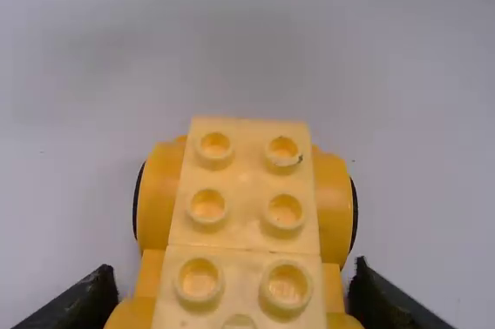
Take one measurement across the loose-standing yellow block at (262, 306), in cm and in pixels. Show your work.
Physical size ≈ 3.0 cm
Edges: (156, 306), (323, 306)
Size in pixels = 323 − 156 = 167 px
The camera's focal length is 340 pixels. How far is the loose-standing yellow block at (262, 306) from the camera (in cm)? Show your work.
Distance = focal length × physical size / size in pixels = 340 × 3.0 / 167 = 6.1 cm
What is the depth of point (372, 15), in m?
0.202
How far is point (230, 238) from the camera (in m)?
0.069
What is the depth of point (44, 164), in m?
0.129
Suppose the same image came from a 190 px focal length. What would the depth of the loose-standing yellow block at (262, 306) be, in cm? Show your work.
Distance = focal length × physical size / size in pixels = 190 × 3.0 / 167 = 3.4 cm
